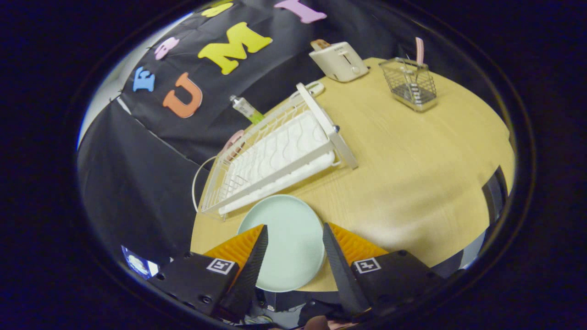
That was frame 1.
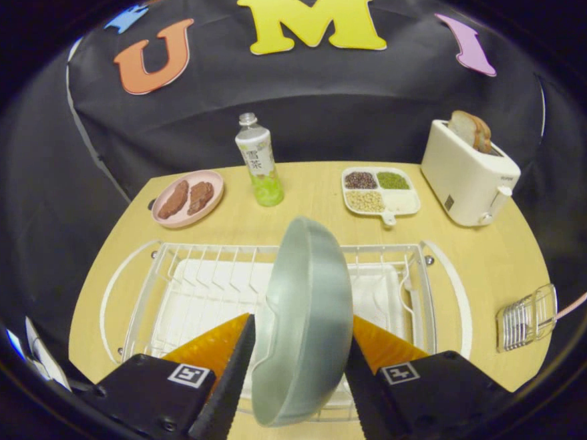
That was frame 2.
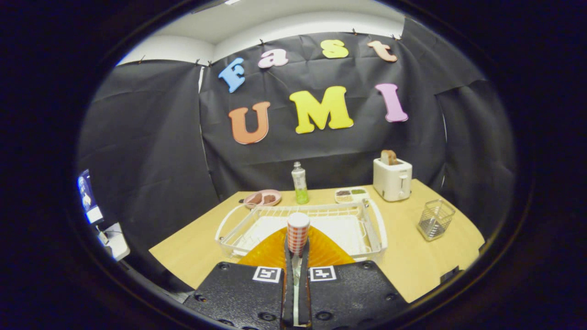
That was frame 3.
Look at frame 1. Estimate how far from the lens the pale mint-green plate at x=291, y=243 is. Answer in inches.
About 7.8 inches.

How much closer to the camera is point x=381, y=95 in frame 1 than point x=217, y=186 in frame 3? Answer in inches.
27.5 inches.

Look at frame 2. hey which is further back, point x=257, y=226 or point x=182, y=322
Point x=257, y=226.

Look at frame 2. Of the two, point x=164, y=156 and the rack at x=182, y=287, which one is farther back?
Point x=164, y=156.

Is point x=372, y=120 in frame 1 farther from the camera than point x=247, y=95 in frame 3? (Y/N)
N.

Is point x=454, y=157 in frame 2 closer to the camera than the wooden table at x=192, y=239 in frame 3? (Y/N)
Y.

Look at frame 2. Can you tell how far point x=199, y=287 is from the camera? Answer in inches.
About 12.9 inches.

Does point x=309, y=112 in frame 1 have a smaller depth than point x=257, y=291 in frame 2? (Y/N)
N.

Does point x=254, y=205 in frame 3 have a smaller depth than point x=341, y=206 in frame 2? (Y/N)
N.

